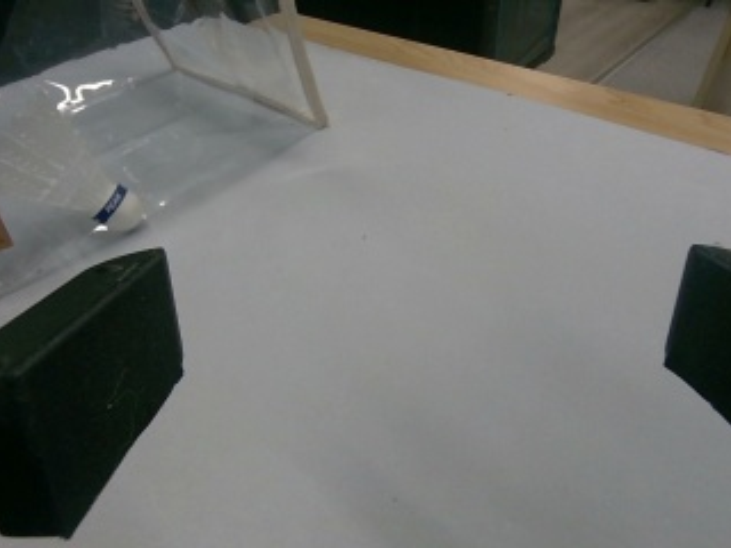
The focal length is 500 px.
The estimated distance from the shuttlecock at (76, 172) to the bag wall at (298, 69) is 15.7 cm.
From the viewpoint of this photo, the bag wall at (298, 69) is 34.5 cm away.
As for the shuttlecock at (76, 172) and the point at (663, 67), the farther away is the point at (663, 67).
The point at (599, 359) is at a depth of 21.3 cm.
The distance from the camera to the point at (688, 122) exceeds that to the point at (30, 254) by 8.4 cm.
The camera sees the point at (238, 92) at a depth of 42.1 cm.
